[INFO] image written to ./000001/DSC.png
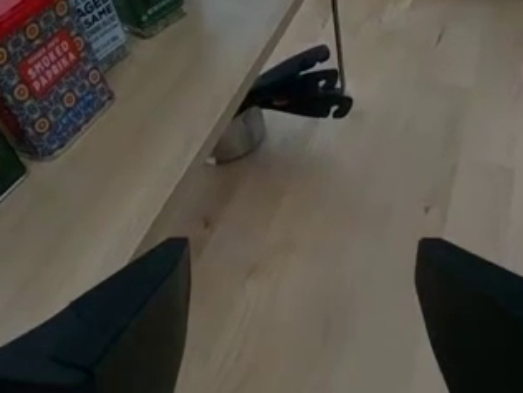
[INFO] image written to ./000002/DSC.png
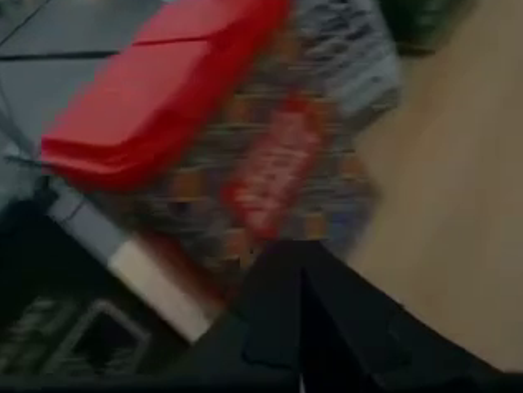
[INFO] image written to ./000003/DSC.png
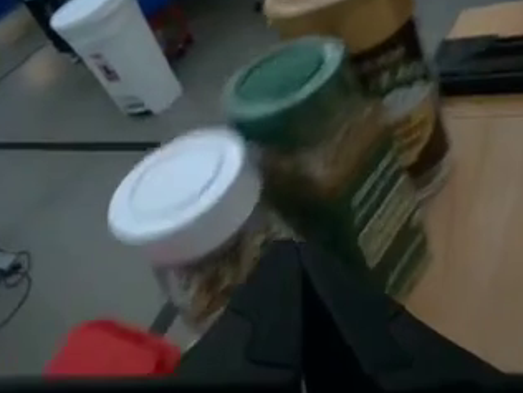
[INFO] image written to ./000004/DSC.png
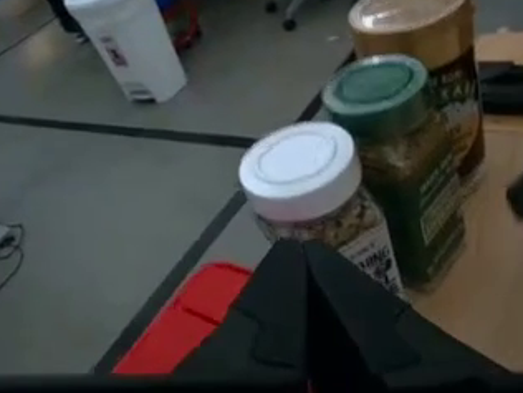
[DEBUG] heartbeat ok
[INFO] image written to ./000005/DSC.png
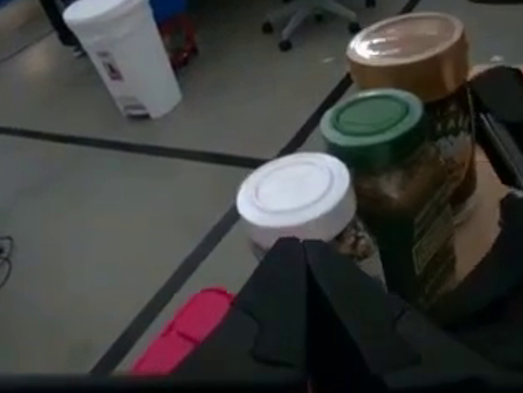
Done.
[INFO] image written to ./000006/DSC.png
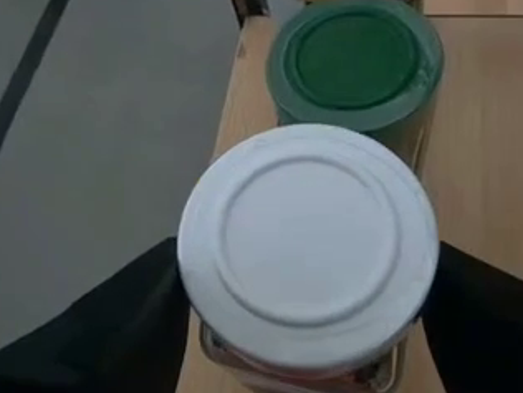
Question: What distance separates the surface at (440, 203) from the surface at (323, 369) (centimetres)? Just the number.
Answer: 15.5

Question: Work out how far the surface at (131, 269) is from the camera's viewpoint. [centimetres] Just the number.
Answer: 8.9

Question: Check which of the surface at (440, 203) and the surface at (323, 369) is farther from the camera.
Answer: surface at (440, 203)

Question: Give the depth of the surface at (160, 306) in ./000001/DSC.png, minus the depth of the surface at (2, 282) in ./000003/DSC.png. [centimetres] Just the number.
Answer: -204.7

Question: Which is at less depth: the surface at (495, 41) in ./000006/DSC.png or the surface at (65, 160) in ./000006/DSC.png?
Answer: surface at (495, 41) in ./000006/DSC.png

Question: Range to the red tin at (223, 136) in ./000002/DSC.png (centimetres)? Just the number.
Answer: 12.0

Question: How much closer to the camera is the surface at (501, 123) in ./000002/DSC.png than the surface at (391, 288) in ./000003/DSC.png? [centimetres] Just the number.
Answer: 4.2

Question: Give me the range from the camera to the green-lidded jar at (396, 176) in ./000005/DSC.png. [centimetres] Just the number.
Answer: 22.4

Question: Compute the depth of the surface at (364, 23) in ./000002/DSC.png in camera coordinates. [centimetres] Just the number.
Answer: 17.6

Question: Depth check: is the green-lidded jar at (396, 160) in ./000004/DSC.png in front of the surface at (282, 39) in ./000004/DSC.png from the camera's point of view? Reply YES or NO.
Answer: YES

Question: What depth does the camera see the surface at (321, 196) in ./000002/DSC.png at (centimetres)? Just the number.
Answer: 14.8

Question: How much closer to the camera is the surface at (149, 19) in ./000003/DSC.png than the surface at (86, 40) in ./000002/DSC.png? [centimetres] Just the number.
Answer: 49.4

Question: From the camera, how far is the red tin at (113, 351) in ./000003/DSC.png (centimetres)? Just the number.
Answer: 15.6

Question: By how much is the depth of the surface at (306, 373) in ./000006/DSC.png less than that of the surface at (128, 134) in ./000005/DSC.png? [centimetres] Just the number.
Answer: 259.1

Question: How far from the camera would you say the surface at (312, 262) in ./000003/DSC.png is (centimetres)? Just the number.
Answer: 9.3

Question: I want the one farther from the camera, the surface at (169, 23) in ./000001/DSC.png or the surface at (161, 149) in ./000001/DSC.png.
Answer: surface at (169, 23) in ./000001/DSC.png

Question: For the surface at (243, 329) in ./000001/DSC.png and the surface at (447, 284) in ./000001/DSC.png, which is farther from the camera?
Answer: surface at (243, 329) in ./000001/DSC.png

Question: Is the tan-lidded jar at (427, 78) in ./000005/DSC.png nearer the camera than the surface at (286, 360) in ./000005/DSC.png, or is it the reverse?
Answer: surface at (286, 360) in ./000005/DSC.png

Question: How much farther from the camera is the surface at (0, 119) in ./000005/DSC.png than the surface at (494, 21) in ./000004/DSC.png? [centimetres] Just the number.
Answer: 103.8

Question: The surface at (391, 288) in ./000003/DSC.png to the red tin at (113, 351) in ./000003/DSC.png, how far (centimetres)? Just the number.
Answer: 10.9

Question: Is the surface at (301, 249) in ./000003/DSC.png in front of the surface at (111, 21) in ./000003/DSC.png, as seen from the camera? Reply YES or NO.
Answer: YES

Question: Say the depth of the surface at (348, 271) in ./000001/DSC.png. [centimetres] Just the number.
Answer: 39.3

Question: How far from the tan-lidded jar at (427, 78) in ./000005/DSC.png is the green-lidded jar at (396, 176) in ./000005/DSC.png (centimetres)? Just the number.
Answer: 6.7

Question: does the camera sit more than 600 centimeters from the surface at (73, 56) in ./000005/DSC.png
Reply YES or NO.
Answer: NO

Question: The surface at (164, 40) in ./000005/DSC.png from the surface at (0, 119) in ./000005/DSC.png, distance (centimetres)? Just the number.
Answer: 124.0

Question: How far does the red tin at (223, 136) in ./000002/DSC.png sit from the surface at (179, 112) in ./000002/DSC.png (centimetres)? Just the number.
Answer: 1.4

